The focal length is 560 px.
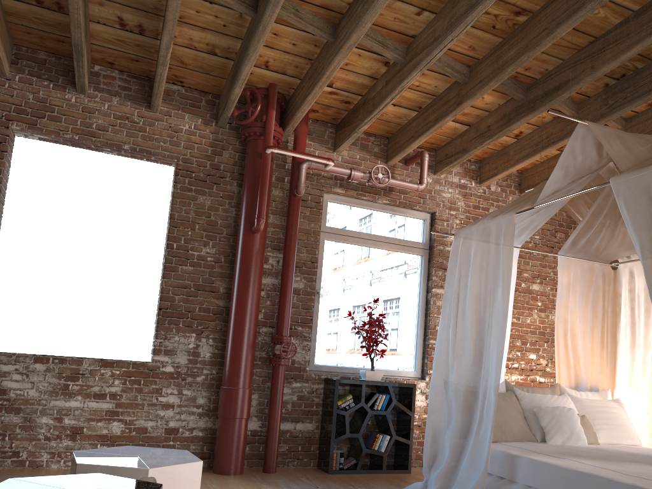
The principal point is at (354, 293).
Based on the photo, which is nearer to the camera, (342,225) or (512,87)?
(512,87)

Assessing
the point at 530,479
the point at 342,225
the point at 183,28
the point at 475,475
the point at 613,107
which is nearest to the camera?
the point at 530,479

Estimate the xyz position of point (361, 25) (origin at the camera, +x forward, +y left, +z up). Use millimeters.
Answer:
(3704, -41, 1763)

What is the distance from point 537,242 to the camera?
659cm

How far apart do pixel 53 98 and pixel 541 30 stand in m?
3.88

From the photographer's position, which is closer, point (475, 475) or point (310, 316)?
point (475, 475)

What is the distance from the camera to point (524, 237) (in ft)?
15.7

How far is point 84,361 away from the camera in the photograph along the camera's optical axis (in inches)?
181

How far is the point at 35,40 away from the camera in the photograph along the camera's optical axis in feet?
14.8

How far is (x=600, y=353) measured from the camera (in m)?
5.18

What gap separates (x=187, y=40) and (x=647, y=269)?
146 inches

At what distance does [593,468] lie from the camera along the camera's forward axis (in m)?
3.24

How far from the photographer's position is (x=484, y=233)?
4.16 meters

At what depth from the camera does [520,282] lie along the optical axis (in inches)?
254

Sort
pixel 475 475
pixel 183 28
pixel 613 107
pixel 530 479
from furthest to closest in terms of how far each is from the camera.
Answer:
1. pixel 613 107
2. pixel 183 28
3. pixel 475 475
4. pixel 530 479

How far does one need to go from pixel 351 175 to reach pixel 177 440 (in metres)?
2.83

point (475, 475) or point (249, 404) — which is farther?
point (249, 404)

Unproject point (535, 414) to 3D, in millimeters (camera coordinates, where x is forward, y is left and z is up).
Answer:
(4416, -1429, -952)

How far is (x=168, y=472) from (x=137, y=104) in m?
3.67

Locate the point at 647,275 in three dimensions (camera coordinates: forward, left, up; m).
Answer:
(2.88, -1.51, 0.09)

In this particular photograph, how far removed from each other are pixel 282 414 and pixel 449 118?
10.0 ft

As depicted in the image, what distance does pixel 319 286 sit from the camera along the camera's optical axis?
5.55 m

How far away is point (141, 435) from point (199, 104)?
9.82 ft
